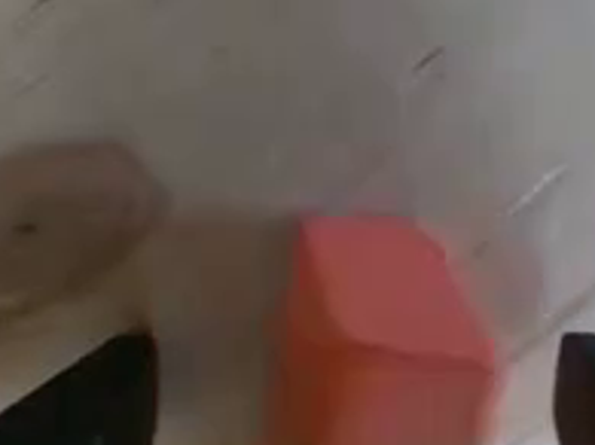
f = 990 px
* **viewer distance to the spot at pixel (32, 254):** 4 in
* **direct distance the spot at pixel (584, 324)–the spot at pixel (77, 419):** 2 in
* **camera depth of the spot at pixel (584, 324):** 4 in
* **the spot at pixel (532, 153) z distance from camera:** 4 in
